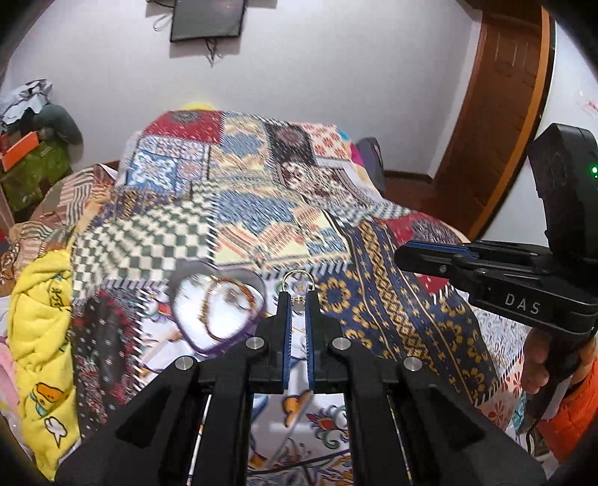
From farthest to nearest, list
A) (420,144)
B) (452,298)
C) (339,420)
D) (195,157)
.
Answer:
(420,144) > (195,157) > (452,298) > (339,420)

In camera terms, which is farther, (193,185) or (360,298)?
(193,185)

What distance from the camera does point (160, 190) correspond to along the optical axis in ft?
1.38

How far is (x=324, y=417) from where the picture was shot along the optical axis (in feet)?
0.52

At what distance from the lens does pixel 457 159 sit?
62.23 inches

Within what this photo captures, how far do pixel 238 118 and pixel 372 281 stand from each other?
2.152ft

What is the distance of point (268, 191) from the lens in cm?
40.7

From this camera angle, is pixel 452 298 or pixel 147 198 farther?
pixel 147 198

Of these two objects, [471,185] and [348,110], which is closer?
[348,110]

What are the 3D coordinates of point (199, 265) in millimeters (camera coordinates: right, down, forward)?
(-104, 25, 220)

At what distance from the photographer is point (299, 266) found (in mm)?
264

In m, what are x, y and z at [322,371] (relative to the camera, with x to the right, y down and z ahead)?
(0.008, 0.045, 0.070)

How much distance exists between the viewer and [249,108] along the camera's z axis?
1205 mm

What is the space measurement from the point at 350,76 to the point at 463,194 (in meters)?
1.33

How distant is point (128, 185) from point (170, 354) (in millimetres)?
401

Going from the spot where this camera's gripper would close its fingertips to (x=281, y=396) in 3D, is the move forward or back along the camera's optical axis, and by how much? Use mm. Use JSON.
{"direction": "forward", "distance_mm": 36}

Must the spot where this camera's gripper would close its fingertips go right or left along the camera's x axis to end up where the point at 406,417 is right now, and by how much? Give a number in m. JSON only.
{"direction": "right", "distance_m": 0.033}

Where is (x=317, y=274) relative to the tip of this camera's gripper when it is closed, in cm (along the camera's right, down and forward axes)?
(2.0, 0.4, 13.5)

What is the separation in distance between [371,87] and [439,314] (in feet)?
5.16

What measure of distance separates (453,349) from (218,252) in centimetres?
30.2

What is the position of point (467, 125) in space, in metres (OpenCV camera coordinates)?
(1.435, -0.996, 1.397)

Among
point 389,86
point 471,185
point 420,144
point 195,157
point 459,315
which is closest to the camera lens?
point 459,315

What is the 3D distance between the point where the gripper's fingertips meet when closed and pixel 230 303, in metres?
0.10

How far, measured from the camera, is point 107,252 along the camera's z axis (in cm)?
24.3

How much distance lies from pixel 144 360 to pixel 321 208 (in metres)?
0.33

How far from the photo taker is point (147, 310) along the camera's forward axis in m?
0.19

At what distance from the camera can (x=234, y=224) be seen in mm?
284
